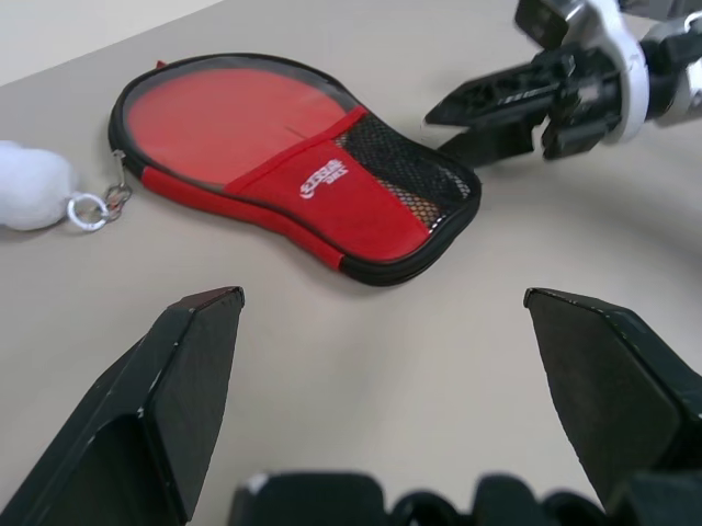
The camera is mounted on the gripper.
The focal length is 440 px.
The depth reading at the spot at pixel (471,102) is 25.4 centimetres.
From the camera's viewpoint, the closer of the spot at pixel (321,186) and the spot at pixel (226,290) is the spot at pixel (226,290).
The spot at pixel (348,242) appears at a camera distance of 24.6 centimetres.
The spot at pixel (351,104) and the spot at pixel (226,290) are 28.8 centimetres apart.
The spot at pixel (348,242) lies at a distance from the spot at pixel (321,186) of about 5.0 centimetres.
